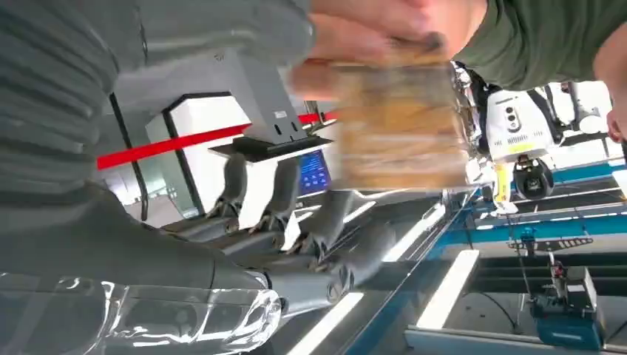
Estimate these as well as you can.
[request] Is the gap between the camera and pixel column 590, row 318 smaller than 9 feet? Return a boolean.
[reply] True
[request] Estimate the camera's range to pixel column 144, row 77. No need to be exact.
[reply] Roughly 9 feet.
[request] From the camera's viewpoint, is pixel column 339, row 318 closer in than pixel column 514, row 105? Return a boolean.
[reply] False
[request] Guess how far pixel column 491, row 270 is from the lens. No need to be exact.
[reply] Roughly 11 feet.
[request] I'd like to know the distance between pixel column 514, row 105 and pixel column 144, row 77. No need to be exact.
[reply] Roughly 9 feet.
